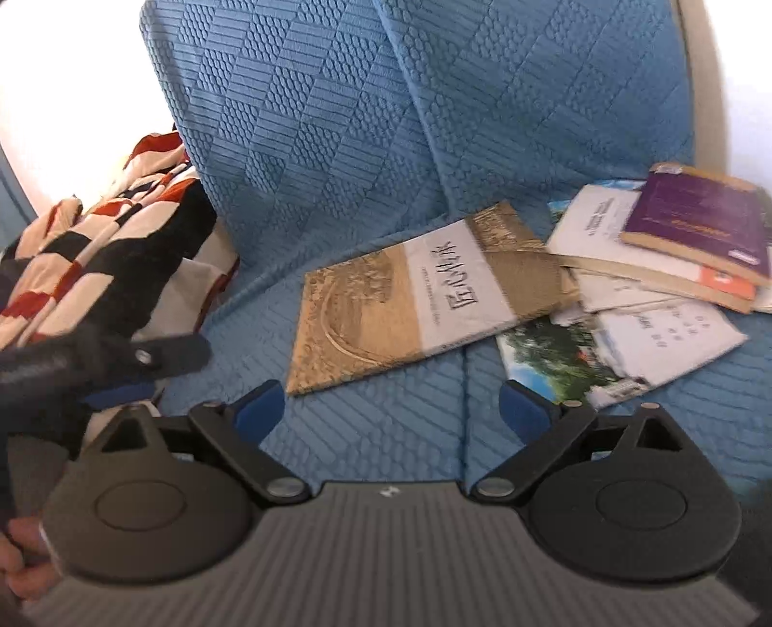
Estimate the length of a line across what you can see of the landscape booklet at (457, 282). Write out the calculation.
Physical size ~ 27.5 cm
Edge pixels: (295, 342), (545, 250)
Size in pixels = sqrt((545 - 295)**2 + (342 - 250)**2) = 266 px
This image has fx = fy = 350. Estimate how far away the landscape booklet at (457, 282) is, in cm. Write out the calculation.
Distance = focal length * physical size / size in pixels = 350 * 27.5 / 266 = 36.2 cm
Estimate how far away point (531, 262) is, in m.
0.327
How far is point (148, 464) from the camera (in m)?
0.051
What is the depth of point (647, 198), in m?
0.297
